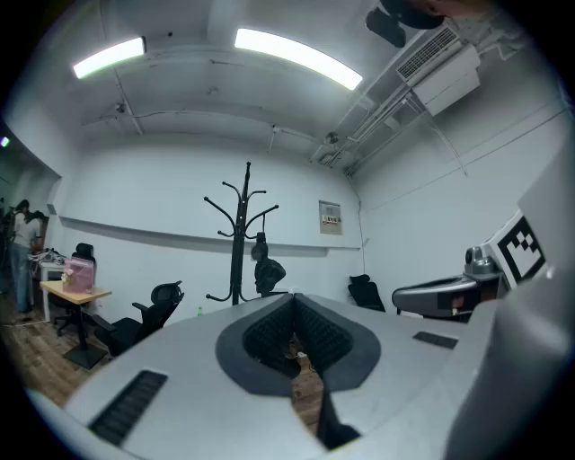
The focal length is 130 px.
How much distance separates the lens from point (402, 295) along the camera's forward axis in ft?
0.407

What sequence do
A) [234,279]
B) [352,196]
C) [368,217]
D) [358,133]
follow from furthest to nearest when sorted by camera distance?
1. [352,196]
2. [368,217]
3. [358,133]
4. [234,279]

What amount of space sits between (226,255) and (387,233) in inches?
91.87

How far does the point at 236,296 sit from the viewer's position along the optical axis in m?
0.596

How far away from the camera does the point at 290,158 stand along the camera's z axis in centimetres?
211.8

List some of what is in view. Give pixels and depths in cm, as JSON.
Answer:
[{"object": "stand", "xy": [239, 243], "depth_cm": 65.2}]

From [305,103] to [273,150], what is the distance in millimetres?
858

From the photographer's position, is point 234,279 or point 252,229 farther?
point 252,229

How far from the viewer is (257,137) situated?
73.89 inches

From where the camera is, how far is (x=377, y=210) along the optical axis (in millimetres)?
2052

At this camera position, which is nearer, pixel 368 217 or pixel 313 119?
pixel 313 119

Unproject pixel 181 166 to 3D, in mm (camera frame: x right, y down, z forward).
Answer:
(-1463, -841, 1458)

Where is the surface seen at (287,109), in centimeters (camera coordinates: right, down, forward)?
(-3.2, -171.0, 157.1)

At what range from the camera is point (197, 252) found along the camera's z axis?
1.446 meters

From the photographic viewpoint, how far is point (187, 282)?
1.322 meters

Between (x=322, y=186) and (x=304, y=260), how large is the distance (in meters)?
1.264

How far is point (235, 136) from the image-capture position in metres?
1.818

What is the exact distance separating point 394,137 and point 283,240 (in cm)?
234.4
